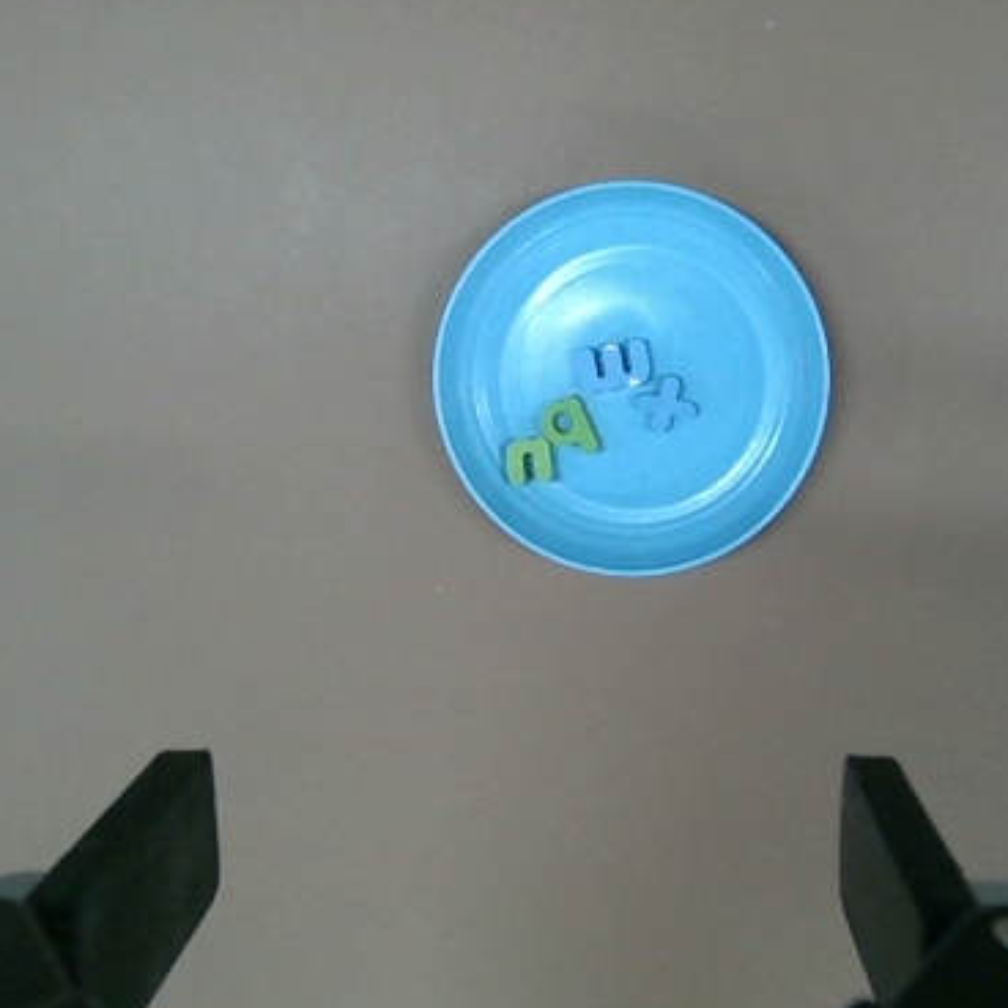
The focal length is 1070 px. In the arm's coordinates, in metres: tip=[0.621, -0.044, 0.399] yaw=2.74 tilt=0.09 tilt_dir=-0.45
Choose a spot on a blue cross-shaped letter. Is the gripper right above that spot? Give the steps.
Blue cross-shaped letter: pixel (669, 404)
Where the gripper would land: (644, 468)
Error right in the picture ≈ 0.014 m
Error up in the picture ≈ 0.034 m
Picture right, in the arm's axes = (cos(yaw), sin(yaw)) = (cos(2.74), sin(2.74)) = (-0.920, 0.391)
Picture up, in the arm's axes = (-sin(yaw), cos(yaw)) = (-0.391, -0.920)
Move = error right · picture right + error up · picture up = 0.014 · (-0.920, 0.391) + 0.034 · (-0.391, -0.920) = (-0.026, -0.026) m
Target = tip + move = (0.621, -0.044) + (-0.026, -0.026) = (0.595, -0.070) m
Length of the move = √((-0.026)² + (-0.026)²) = 0.037 m
Lined up (within 0.02 m)? 0.037 ≥ 0.02, so no
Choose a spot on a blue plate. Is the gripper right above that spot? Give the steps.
Blue plate: pixel (631, 354)
Where the gripper would land: (644, 468)
Error right in the picture ≈ -0.006 m
Error up in the picture ≈ 0.060 m
Picture right, in the arm's axes = (cos(yaw), sin(yaw)) = (cos(2.74), sin(2.74)) = (-0.920, 0.391)
Picture up, in the arm's axes = (-sin(yaw), cos(yaw)) = (-0.391, -0.920)
Move = error right · picture right + error up · picture up = -0.006 · (-0.920, 0.391) + 0.060 · (-0.391, -0.920) = (-0.018, -0.058) m
Target = tip + move = (0.621, -0.044) + (-0.018, -0.058) = (0.603, -0.102) m
Length of the move = √((-0.018)² + (-0.058)²) = 0.061 m
Lined up (within 0.02 m)? 0.061 ≥ 0.02, so no
